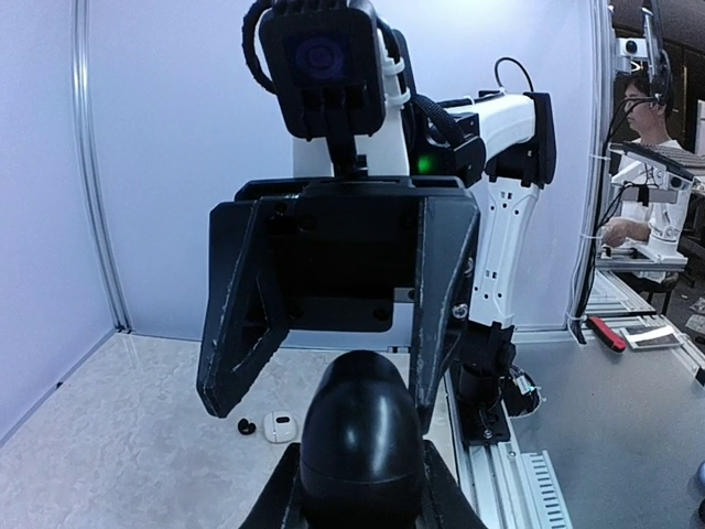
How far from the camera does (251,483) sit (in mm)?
429

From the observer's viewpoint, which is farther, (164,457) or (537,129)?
(164,457)

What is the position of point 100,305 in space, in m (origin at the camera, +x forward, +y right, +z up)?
(0.773, -0.589, -0.095)

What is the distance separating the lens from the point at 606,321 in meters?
0.751

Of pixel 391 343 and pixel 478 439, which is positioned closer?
pixel 478 439

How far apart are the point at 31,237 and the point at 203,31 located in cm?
50.3

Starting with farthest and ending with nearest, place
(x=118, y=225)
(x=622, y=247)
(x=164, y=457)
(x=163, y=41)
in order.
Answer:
1. (x=622, y=247)
2. (x=118, y=225)
3. (x=163, y=41)
4. (x=164, y=457)

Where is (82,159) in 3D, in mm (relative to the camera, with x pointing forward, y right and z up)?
(678, -587, 229)

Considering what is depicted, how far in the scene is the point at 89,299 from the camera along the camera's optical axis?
2.403ft

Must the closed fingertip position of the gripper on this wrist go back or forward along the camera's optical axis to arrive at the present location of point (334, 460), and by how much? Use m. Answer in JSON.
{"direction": "back", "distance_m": 0.035}

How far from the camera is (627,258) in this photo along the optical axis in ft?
3.478

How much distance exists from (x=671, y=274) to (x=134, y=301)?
1861 millimetres

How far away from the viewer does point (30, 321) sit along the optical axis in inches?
21.62

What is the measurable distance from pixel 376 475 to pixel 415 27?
680 mm

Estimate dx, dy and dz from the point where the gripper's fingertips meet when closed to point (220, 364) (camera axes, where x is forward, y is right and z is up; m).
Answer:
(0.017, -0.042, 0.021)

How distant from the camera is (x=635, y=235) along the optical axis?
109.3 cm

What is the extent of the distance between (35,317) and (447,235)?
78.0 centimetres

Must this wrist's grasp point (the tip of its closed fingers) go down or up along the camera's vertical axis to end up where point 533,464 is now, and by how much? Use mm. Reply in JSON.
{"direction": "down", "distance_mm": 212}

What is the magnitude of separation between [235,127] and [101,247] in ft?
1.397

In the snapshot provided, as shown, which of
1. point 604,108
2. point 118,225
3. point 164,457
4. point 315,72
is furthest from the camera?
point 118,225

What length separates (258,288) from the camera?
0.463 ft

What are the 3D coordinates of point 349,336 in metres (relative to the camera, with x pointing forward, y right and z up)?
(0.784, -0.008, -0.145)

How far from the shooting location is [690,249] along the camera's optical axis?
2.800m

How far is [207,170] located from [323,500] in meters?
0.723

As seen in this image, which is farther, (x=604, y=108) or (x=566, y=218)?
(x=566, y=218)

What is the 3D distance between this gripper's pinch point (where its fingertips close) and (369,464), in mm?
40

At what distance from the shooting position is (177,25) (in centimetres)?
59.0
